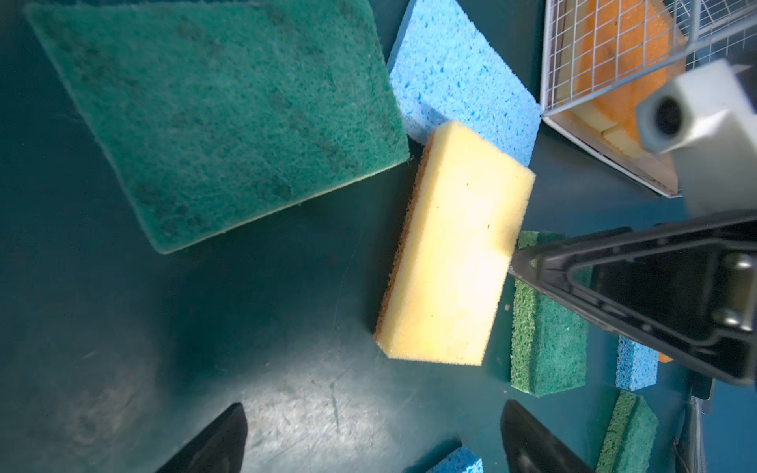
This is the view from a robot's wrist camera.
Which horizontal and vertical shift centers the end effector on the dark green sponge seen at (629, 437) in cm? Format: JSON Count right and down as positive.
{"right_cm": 26.7, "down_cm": 20.0}
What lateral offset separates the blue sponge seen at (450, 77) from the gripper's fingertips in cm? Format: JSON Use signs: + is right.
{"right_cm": 4.3}
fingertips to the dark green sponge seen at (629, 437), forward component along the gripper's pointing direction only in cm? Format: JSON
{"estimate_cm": 10.1}
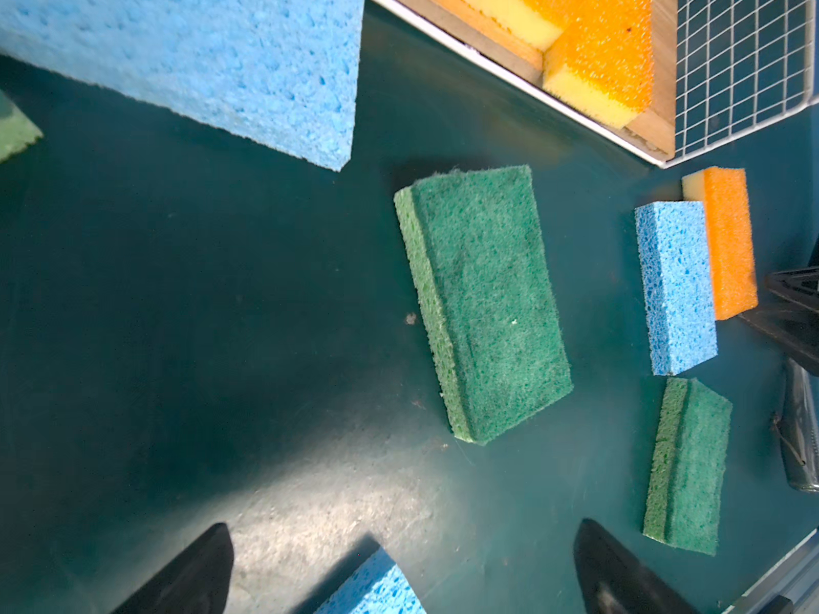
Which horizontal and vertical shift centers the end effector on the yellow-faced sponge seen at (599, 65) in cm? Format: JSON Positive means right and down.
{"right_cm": 10.1, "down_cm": -12.1}
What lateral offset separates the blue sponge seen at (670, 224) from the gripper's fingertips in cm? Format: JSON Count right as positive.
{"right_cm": 19.2}
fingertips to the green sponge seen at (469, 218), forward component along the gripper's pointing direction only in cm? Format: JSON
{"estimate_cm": 9.5}
